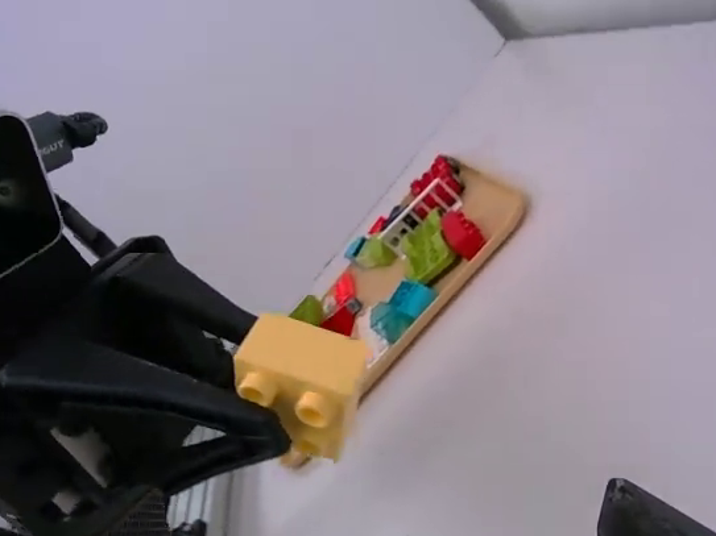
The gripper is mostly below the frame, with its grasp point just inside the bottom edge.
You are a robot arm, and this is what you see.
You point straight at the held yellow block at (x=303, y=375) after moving 2 centimetres left and 0 centimetres up.
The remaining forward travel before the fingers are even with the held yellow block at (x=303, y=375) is 4 centimetres.
